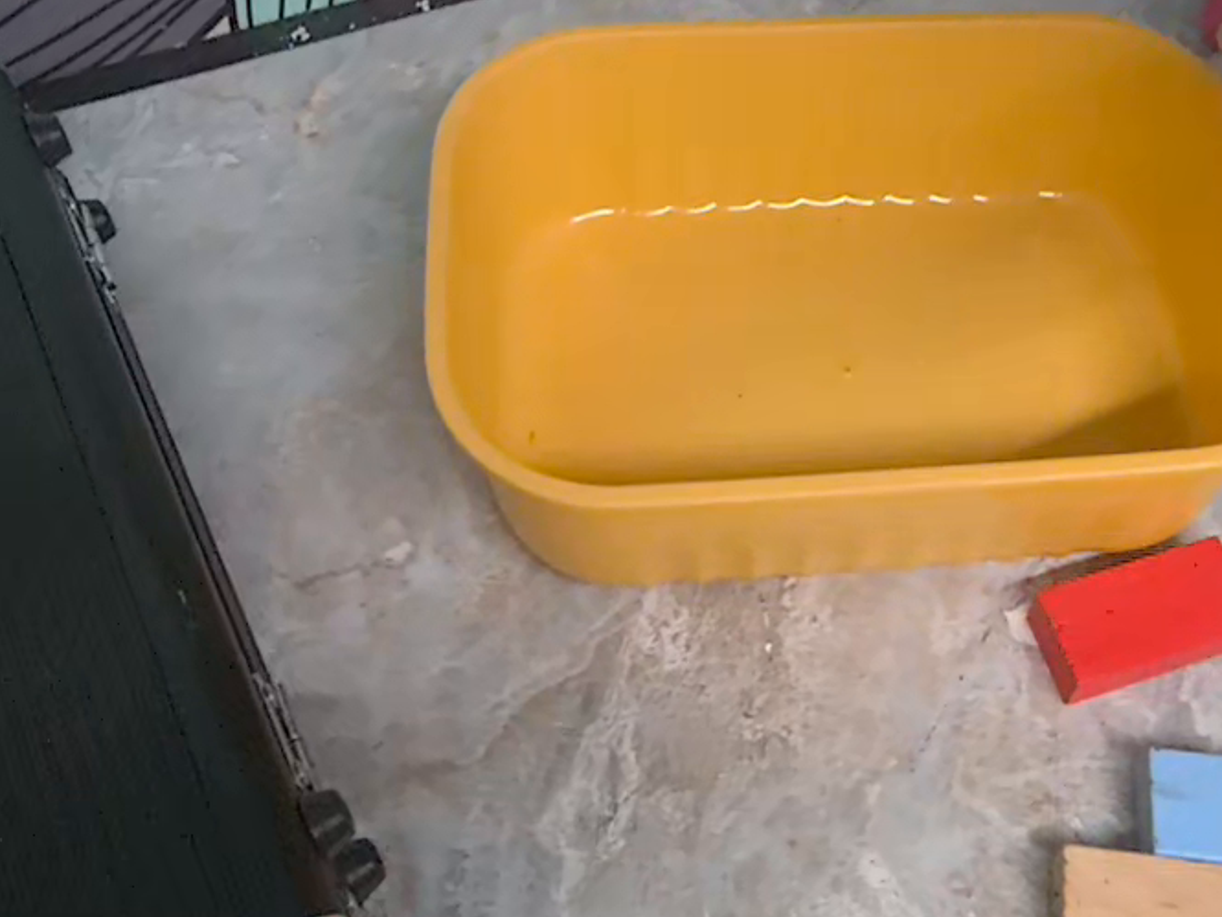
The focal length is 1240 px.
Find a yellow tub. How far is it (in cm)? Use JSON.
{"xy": [871, 294], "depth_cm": 41.8}
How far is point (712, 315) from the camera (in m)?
0.412
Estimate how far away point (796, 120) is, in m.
0.406
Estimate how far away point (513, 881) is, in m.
0.326
